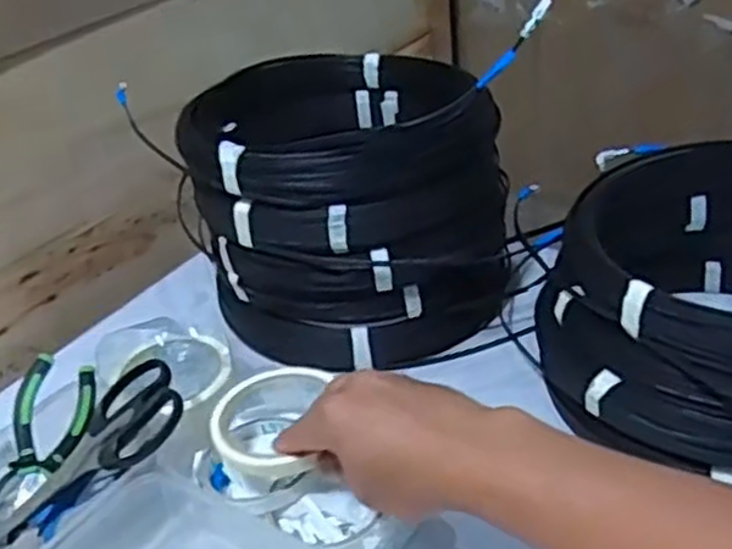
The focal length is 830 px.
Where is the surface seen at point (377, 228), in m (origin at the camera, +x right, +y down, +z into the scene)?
(0.009, -0.037, 0.668)

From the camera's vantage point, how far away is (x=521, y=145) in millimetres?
1423

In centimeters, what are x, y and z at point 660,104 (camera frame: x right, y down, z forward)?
(45.3, -26.2, 129.1)

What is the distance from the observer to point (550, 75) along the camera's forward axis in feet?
4.449

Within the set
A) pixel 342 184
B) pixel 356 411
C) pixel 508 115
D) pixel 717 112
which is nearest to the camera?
pixel 356 411

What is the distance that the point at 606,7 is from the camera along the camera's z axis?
50.04 inches

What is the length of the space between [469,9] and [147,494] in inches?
42.17

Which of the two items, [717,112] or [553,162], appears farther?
[553,162]

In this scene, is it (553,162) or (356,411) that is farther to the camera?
(553,162)

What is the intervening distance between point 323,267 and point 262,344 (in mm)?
129

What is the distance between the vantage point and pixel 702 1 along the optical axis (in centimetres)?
118.9

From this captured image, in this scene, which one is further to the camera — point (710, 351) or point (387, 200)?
point (387, 200)

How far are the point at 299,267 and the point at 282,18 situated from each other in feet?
1.840

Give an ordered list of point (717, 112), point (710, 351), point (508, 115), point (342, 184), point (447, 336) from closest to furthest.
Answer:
1. point (710, 351)
2. point (342, 184)
3. point (447, 336)
4. point (717, 112)
5. point (508, 115)

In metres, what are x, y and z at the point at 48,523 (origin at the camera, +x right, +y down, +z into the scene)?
(-0.217, 0.171, 0.560)

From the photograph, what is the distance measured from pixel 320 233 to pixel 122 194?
38.3 cm

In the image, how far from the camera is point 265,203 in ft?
2.161

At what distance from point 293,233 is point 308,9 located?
60.1 centimetres

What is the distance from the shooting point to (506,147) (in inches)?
56.56

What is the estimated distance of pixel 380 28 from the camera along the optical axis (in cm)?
131.7

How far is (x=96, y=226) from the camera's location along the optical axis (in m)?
0.941

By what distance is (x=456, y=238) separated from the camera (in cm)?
72.9

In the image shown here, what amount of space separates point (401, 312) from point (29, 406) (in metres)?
0.302
